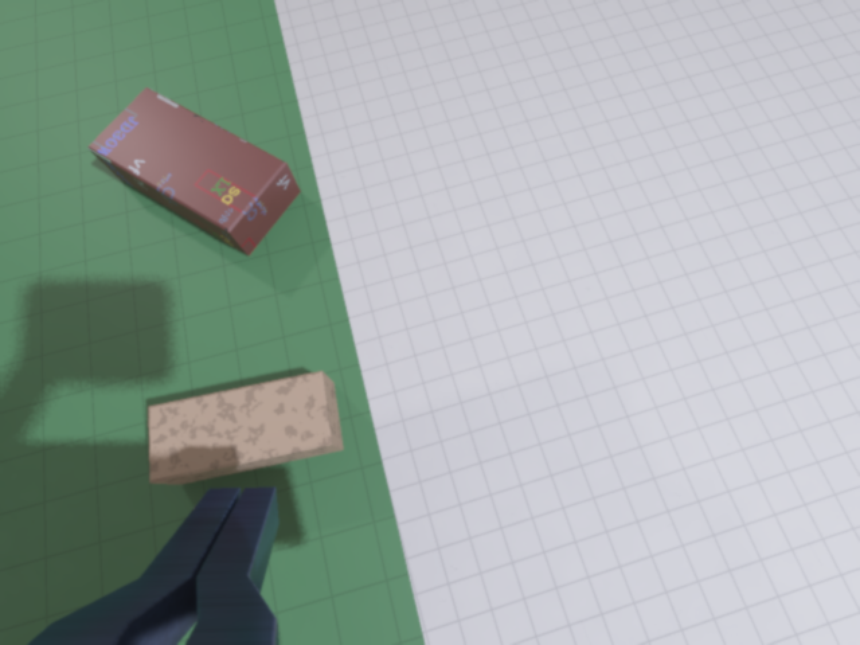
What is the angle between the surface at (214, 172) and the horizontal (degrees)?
0 degrees.
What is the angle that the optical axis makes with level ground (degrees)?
71 degrees.
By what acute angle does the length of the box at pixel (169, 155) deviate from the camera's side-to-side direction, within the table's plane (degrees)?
32 degrees.
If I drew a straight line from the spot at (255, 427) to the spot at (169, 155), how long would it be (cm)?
10.9 centimeters.
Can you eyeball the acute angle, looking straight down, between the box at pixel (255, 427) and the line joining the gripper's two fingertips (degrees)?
11 degrees.
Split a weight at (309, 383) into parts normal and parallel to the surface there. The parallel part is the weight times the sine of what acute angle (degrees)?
1 degree.
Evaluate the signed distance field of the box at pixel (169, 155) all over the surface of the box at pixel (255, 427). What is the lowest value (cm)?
5.6 centimeters.
